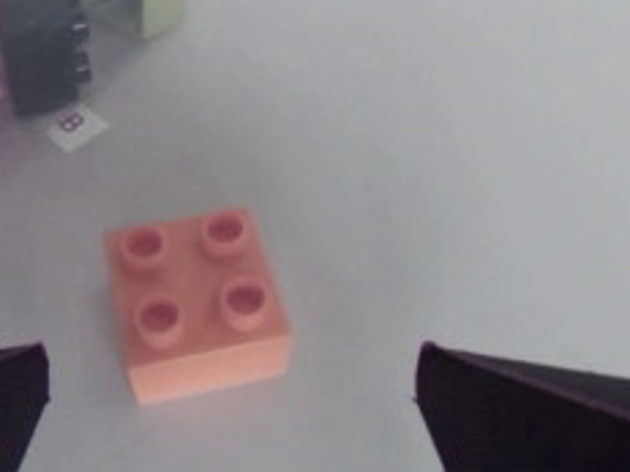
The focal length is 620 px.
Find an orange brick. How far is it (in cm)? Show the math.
Pixel: (189, 304)
Endpoints: (181, 219), (214, 387)
Apparent size = √((214 − 181)² + (387 − 219)²) = 171 px
Physical size ≈ 3.5 cm
Depth = focal length × physical size / apparent size = 620 × 3.5 / 171 = 12.7 cm
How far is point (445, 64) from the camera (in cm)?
19.5
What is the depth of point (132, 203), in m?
0.155
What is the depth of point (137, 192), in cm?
15.8
